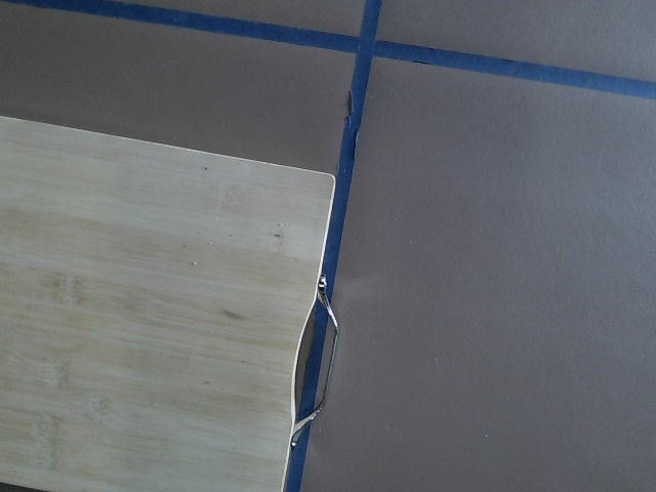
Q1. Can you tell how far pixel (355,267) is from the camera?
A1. 31.4 centimetres

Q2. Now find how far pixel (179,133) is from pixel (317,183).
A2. 9.7 centimetres

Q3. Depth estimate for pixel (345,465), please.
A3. 32.4 centimetres

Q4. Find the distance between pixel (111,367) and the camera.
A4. 31.2 centimetres

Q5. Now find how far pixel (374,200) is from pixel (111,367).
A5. 20.5 centimetres

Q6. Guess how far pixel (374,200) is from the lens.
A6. 31.1 centimetres

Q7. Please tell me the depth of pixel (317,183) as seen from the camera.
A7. 30.2 centimetres

